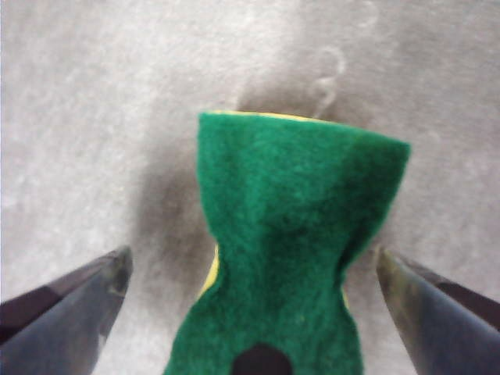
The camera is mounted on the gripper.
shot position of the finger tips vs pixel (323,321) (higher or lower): Higher.
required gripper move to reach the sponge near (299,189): Right by 0.5 inches, up by 1.4 inches, back by 0.8 inches.
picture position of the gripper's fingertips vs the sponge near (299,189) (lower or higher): Lower.
